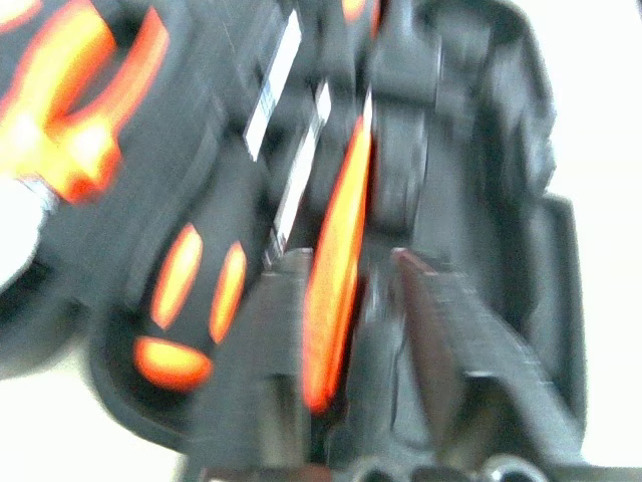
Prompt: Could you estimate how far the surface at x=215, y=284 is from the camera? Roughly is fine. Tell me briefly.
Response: Maybe 119 mm.

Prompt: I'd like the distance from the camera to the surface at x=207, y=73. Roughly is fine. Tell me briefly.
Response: Somewhere near 156 mm.

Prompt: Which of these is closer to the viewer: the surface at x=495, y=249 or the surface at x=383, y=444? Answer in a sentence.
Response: I'd say the surface at x=383, y=444.

